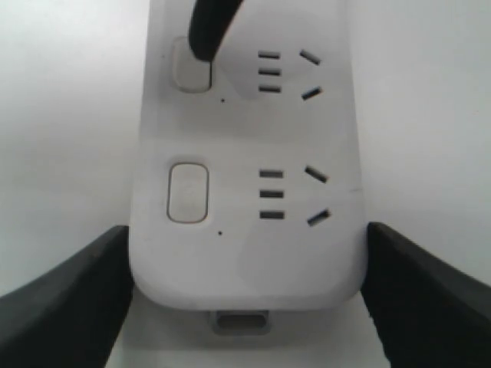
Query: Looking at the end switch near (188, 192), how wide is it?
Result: Something like 1 cm.
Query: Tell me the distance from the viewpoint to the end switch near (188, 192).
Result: It's about 11 cm away.
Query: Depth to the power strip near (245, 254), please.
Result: 10 cm or so.
